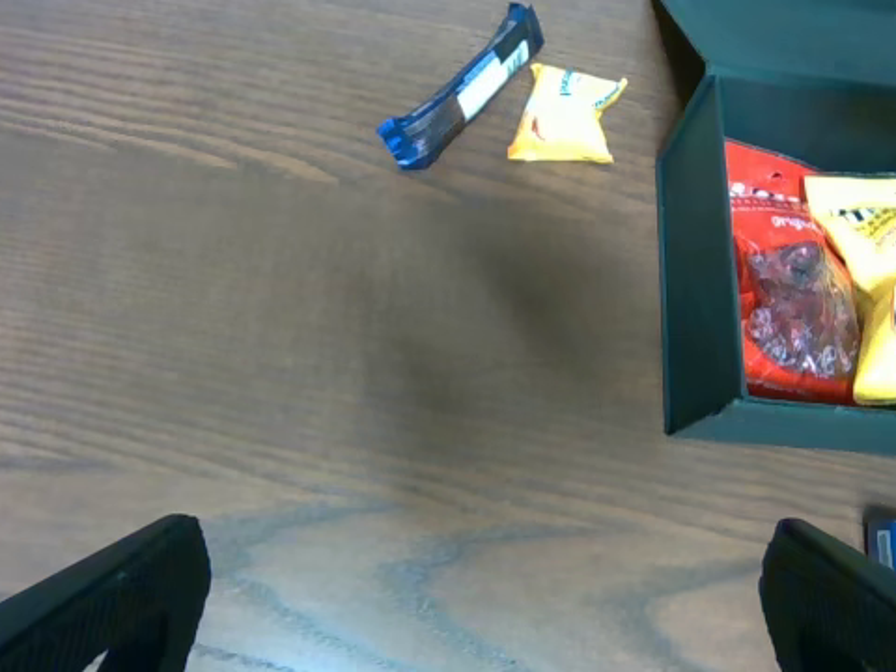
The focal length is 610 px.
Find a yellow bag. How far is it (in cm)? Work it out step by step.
Location: (560, 137)
Edges: (559, 160), (575, 74)
Size in pixels = sqrt((575 - 559)^2 + (160 - 74)^2) = 87 px
Real size: about 5.4 cm
Distance = focal length * real size / size in pixels = 610 * 5.4 / 87 = 37.9 cm
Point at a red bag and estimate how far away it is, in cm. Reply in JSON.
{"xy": [801, 336], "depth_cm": 31.2}
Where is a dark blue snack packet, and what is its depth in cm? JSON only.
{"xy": [415, 133], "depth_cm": 35.3}
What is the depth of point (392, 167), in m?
0.37
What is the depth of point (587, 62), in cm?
41.6
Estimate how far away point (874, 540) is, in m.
0.31
